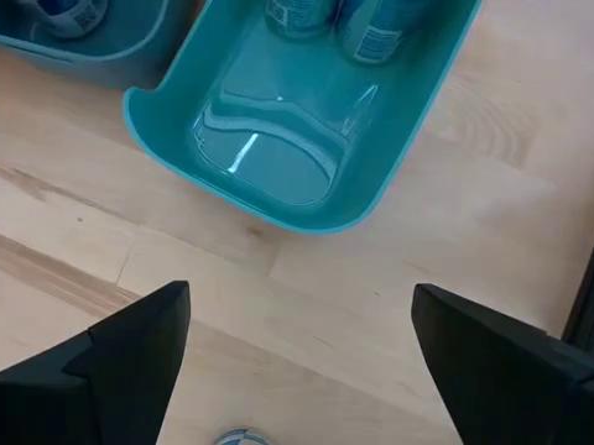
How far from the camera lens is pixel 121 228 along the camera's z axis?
27.6cm

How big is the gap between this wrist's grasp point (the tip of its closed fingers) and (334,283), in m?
0.18

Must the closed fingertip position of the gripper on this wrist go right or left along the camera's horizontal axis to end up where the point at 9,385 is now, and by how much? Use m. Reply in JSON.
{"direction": "left", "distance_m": 0.031}

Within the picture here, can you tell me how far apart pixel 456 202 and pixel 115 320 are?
0.873 feet

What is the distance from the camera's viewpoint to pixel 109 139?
280 mm

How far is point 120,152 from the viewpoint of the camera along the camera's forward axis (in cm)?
28.0

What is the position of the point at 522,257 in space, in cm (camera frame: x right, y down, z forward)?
(15.8, 2.5, 29.4)

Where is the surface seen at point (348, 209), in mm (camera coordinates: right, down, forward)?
(29, -7, 232)

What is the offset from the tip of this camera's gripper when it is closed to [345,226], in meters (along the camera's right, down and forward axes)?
(0.022, -0.017, 0.095)

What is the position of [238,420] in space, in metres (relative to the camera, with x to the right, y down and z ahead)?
(-0.040, 0.136, 0.270)

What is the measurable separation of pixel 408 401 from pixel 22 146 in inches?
12.90

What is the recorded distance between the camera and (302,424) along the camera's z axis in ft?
0.90

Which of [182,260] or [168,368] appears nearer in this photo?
[168,368]

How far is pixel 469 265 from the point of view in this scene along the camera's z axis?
29.1 centimetres

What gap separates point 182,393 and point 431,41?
285mm

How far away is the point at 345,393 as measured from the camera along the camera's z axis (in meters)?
0.28

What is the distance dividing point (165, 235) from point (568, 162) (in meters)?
0.29

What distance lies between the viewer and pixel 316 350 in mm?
278

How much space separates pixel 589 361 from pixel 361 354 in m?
0.22

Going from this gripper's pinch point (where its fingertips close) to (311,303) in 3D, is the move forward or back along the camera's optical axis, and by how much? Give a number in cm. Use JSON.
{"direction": "forward", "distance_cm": 17.1}

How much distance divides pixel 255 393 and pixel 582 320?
8.86 inches

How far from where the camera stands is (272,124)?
0.939 feet

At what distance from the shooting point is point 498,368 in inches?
2.99

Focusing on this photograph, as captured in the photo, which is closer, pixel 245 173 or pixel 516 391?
pixel 516 391
